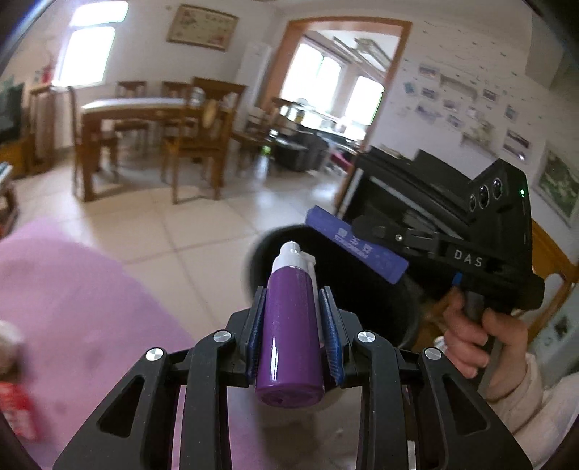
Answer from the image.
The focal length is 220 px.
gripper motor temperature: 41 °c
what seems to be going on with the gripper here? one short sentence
someone seems to be using a hand-held gripper to pick up or move a purple bottle.
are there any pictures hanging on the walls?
yes, there are several pictures on the walls.
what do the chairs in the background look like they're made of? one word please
wood
Depth reading at the purple spray bottle at column 289, row 332 in centimeters?
about 9 cm
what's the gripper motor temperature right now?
41 °c
